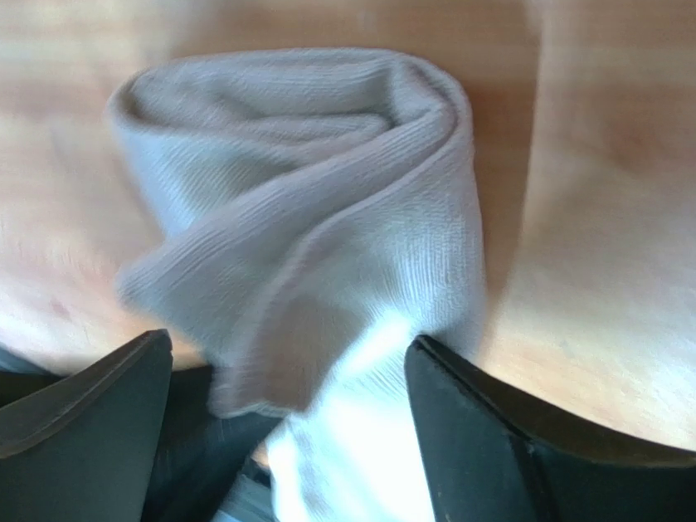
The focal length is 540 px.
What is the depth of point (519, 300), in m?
0.139
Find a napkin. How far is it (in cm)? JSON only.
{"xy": [316, 193], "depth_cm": 12.4}
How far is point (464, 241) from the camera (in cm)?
12.5
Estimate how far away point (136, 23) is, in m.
0.138
